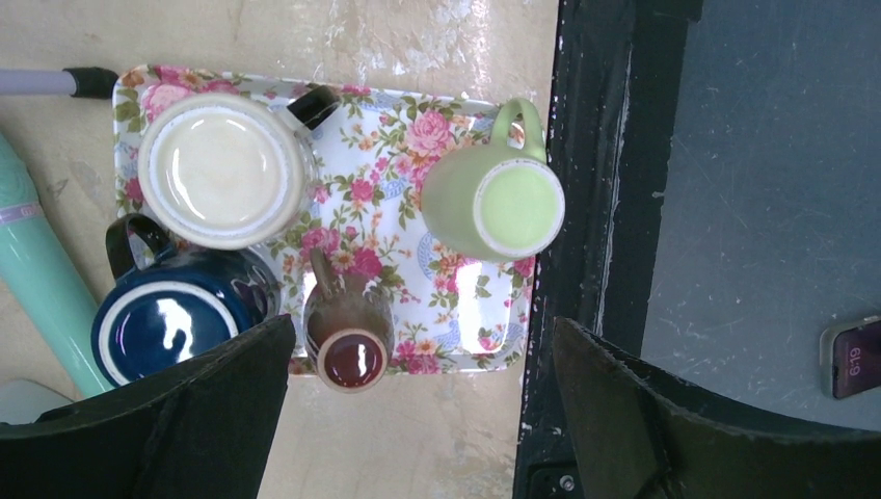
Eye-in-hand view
[request] Seen from the camera, which is farther off, the floral tray or the dark blue mug near <182, 304>?
[a] the floral tray [b] the dark blue mug
[reply] [a] the floral tray
[request] How wide should I open the fingers to get around the small brown cup?
[a] 5.6 cm [b] 2.2 cm [c] 3.5 cm
[reply] [a] 5.6 cm
[request] What's the 3D distance the green mug near <494, 203> to the cream mug near <224, 158>?
[a] 14.6 cm [b] 34.6 cm [c] 9.5 cm [d] 22.4 cm
[reply] [a] 14.6 cm
